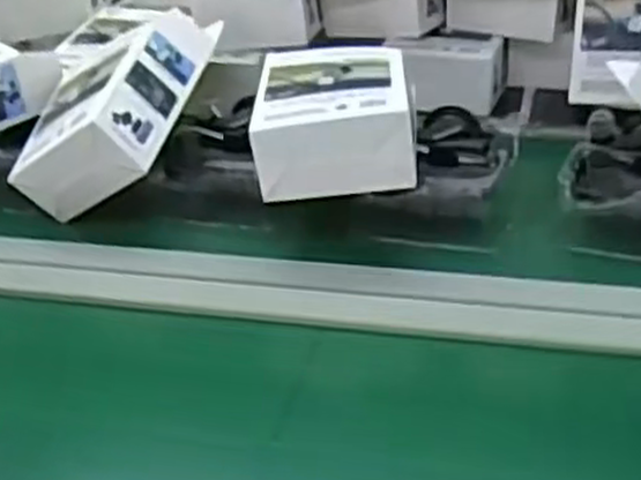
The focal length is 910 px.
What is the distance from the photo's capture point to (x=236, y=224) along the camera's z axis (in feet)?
3.00

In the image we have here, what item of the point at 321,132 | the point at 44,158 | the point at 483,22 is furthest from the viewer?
the point at 483,22

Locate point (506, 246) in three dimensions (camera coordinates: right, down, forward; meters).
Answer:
(0.173, 0.006, 0.845)

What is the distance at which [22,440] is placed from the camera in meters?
1.12

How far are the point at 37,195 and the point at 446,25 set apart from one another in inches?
20.52

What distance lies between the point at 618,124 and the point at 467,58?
190 mm

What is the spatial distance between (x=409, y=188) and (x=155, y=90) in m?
0.28

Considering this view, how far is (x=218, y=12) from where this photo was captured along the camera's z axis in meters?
1.07

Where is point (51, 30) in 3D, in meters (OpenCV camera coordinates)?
(-0.367, -0.286, 1.248)

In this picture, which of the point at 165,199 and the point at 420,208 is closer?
the point at 420,208

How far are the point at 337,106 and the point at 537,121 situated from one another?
0.36 meters

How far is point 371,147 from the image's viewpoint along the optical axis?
2.463 ft

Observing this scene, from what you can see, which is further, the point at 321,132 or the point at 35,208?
the point at 35,208

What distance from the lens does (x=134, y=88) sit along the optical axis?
2.849 feet

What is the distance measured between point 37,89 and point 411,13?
17.10 inches

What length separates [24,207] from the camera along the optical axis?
3.018ft

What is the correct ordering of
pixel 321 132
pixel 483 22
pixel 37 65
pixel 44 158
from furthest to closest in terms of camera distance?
1. pixel 483 22
2. pixel 37 65
3. pixel 44 158
4. pixel 321 132

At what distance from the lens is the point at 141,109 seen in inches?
33.87

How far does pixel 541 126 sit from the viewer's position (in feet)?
3.39

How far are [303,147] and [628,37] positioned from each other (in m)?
0.43

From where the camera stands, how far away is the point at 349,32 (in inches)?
44.17

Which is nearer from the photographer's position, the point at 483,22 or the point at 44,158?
the point at 44,158

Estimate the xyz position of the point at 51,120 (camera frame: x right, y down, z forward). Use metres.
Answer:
(-0.259, -0.115, 0.880)
